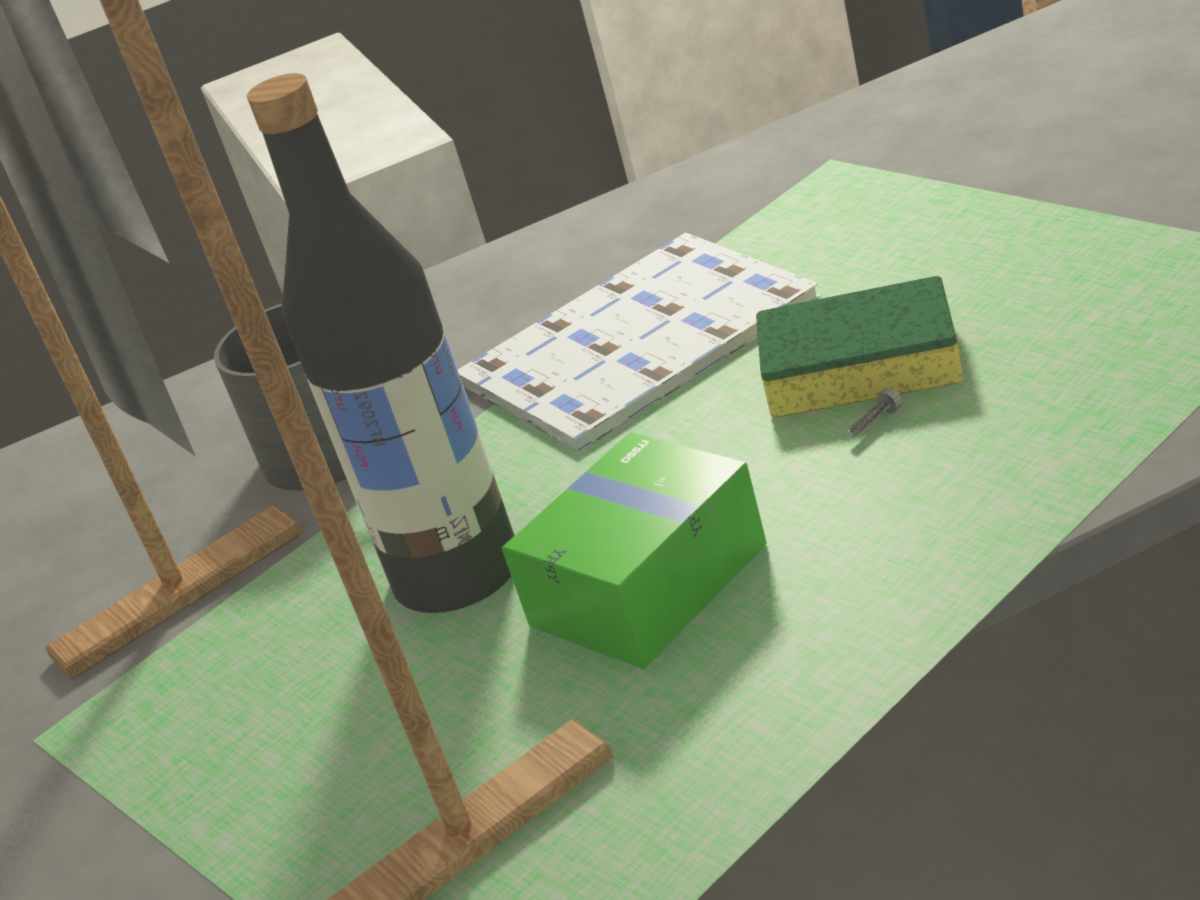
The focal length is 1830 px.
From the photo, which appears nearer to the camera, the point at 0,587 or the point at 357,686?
the point at 357,686

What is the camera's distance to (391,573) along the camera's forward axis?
101.1 centimetres

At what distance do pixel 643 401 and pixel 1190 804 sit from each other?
111.3 centimetres

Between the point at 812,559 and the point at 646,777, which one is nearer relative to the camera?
the point at 646,777

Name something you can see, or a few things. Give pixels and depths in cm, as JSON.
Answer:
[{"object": "book", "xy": [632, 339], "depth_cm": 118.2}, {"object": "bolt", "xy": [884, 404], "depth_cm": 105.4}]

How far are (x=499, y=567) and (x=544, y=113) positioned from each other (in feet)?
9.90

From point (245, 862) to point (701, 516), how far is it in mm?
283

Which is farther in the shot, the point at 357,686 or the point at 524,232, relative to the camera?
the point at 524,232

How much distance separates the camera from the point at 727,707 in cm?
89.3

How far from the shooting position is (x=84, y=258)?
2.640 feet

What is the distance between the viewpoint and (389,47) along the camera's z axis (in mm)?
4497

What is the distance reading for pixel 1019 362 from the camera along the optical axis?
1071 millimetres

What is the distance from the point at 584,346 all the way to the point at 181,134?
557mm

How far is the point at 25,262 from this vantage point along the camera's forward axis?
3.142 feet

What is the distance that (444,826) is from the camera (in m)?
0.86

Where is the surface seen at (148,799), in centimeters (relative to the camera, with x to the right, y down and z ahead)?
(-23.3, 18.0, 94.3)

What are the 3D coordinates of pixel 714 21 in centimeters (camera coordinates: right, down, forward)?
(18.9, -70.6, 301.7)

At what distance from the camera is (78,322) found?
86.4cm
